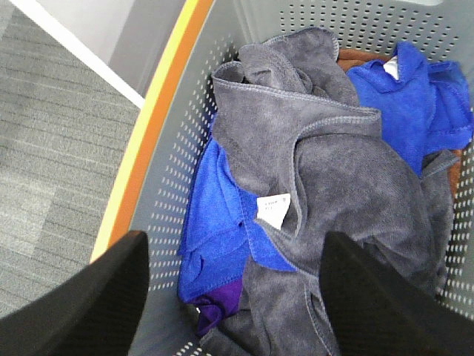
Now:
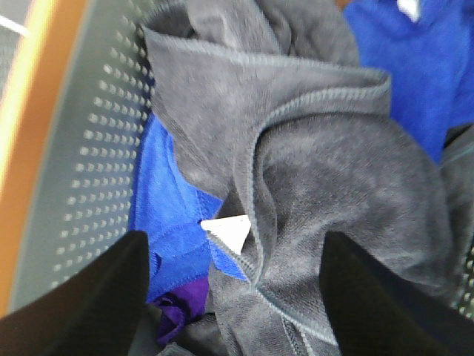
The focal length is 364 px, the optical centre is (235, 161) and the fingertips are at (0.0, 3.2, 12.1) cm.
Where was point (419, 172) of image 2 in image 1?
[404, 175]
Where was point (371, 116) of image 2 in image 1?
[369, 137]
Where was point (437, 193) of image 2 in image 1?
[418, 193]
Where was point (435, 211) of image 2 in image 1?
[417, 204]
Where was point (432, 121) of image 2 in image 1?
[412, 149]
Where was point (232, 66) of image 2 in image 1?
[276, 99]
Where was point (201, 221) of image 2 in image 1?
[242, 222]
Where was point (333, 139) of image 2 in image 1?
[343, 151]
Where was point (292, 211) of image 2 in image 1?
[315, 202]
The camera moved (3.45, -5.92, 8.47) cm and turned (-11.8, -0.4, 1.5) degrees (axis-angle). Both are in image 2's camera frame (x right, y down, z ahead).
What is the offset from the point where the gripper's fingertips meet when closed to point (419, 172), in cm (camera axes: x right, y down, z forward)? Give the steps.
Match in image 1: (404, 175)
Lens distortion: small
Without the rotation = (404, 175) rotated by (11.8, 0.4, -1.5) degrees = (409, 95)
Disparity in y = 95 − 172 = -77 px
Pixels from centre = 95 − 161 = -66 px
Depth = (focal length × move down − pixels from centre × move ahead) / disparity = (364 × (-5.92) − (-66) × 8.47) / (-77) = (-2154.88 − (-559.02)) / (-77) = -1595.86 / (-77) = 20.7 cm
Right of the camera = (x − centre x) × depth / focal length = (419 − 235) × 20.7 / 364 = 10.5 cm
Down from the camera = (y − centre y) × depth / focal length = (172 − 161) × 20.7 / 364 = 0.6 cm
Offset = (right, down, depth) − fingertips = (10.5, 0.6, 20.7) − (0.0, 3.2, 12.1) = (10.5, -2.6, 8.6) cm
Between the fingers? no
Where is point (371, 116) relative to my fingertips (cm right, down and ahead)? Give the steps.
Match in image 1: (369, 137)
Lens distortion: small
Without the rotation = (369, 137) rotated by (11.8, 0.4, -1.5) degrees = (375, 56)
Disparity in y = 56 − 116 = -60 px
Pixels from centre = 56 − 161 = -105 px
Depth = (focal length × move down − pixels from centre × move ahead) / disparity = (364 × (-5.92) − (-105) × 8.47) / (-60) = (-2154.88 − (-889.35)) / (-60) = -1265.53 / (-60) = 21.1 cm
Right of the camera = (x − centre x) × depth / focal length = (371 − 235) × 21.1 / 364 = 7.9 cm
Down from the camera = (y − centre y) × depth / focal length = (116 − 161) × 21.1 / 364 = -2.6 cm
Offset = (right, down, depth) − fingertips = (7.9, -2.6, 21.1) − (0.0, 3.2, 12.1) = (7.9, -5.8, 9.0) cm
Between the fingers? no
